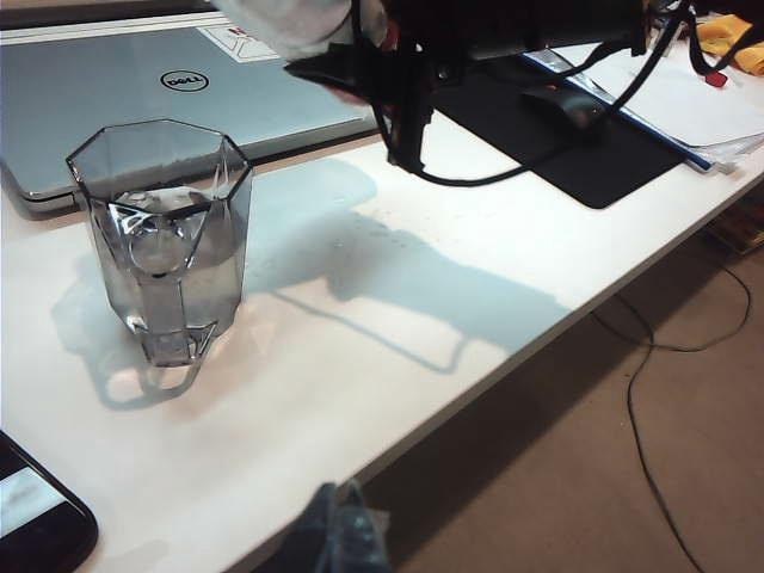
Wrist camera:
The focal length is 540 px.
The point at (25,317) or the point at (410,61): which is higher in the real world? The point at (410,61)
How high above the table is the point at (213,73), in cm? 2.2 cm
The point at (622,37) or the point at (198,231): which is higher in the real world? The point at (622,37)
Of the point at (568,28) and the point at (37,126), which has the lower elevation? The point at (37,126)
